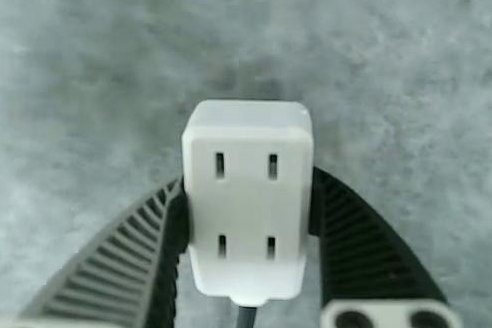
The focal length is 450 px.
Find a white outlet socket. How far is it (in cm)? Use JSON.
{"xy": [248, 143], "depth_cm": 10.6}
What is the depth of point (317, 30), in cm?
12.9
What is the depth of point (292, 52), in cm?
13.2
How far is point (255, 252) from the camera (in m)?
0.117
